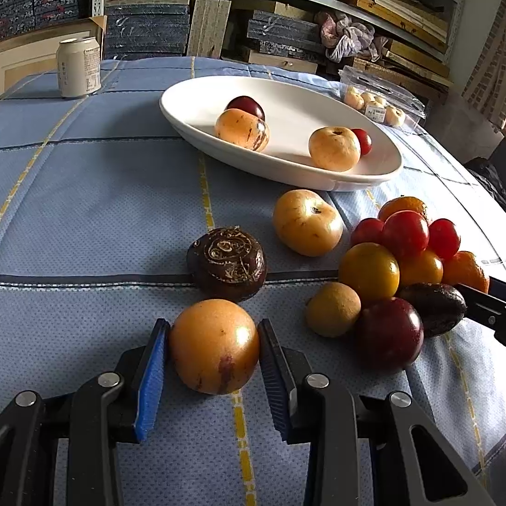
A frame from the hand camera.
> Tap the yellow-orange round fruit at (213, 339) on its right side, camera view. Does the yellow-orange round fruit at (213, 339) end up farther or closer, relative to the small red tomato at (444, 239)?
(A) farther (B) closer
(A)
> Moving from the yellow-orange round fruit at (213, 339) to the small red tomato at (444, 239), does the horizontal pixel coordinate increase?
(A) no (B) yes
(B)
